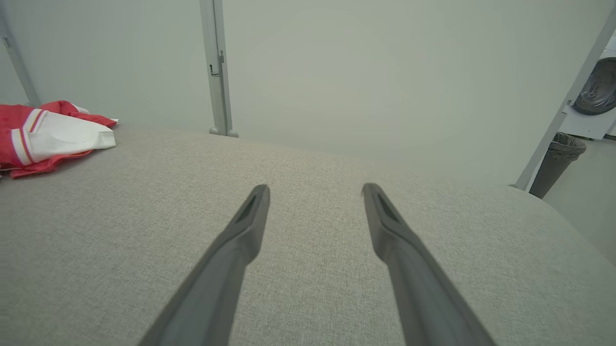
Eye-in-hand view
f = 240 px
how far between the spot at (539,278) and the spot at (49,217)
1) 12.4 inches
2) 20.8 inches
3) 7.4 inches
2

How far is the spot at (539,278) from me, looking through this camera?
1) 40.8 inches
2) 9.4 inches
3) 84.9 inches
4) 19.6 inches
2

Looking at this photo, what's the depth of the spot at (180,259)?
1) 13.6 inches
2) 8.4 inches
2

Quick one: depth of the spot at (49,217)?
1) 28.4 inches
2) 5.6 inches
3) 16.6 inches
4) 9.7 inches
4

